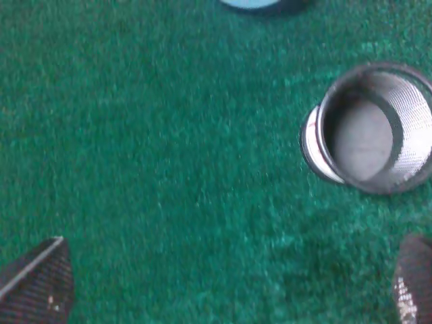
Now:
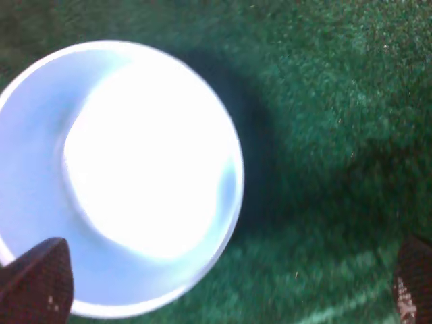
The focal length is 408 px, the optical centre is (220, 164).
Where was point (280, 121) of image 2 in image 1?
out of view
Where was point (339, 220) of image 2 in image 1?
[356, 22]
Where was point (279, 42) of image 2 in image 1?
out of view
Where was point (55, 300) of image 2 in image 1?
on the gripper
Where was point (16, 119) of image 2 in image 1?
out of view
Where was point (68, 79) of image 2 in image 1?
out of view
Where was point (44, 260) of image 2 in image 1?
on the gripper
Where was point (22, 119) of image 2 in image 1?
out of view
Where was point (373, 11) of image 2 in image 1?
out of view
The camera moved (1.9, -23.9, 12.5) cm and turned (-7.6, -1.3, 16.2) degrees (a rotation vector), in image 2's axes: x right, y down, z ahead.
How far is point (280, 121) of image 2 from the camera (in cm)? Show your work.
In image 1: out of view, so can't triangulate
Depth by eye ≈ 22.3 cm
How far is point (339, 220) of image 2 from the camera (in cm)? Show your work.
In image 1: (356, 22)
Lens distortion: small
Without the rotation = (356, 22) rotated by (7.6, 1.3, -16.2) degrees = (319, -80)
Parallax in y = -80 - 220 = -300 px
Pixels from centre = -80 - 164 = -244 px
Depth = (focal length · move down - pixels from centre · move ahead) / parallax = (408 · (-23.9) - (-244) · 12.5) / (-300) = (-9751.2 - (-3050)) / (-300) = -6701.2 / (-300) = 22.3 cm
